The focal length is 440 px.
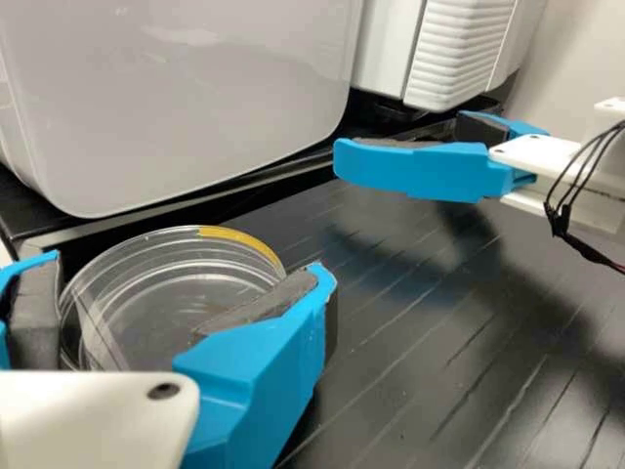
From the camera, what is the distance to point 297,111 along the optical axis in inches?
14.44

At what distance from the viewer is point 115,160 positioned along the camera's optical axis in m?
0.264

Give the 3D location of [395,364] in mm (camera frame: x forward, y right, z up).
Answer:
(218, 42, -65)

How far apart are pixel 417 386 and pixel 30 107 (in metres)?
0.231

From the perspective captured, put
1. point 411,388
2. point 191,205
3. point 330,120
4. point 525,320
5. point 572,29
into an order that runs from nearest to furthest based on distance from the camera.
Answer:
point 411,388 → point 525,320 → point 191,205 → point 330,120 → point 572,29

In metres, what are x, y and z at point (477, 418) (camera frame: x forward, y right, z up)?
(0.197, 0.075, -0.083)

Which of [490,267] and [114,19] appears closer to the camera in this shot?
[114,19]

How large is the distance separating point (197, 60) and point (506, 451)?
0.267m

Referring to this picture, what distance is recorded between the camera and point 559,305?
0.271 metres

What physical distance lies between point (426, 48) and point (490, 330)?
266 mm

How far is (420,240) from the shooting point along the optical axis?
0.313 metres

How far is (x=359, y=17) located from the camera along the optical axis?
14.70 inches

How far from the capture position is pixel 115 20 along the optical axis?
0.750 ft

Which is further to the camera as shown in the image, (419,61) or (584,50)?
(584,50)

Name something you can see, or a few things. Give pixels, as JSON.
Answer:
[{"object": "dish", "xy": [147, 319]}]

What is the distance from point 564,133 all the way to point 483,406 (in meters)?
0.624

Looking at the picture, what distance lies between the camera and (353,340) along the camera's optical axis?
22.8cm

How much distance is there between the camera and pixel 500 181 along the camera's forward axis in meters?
0.275
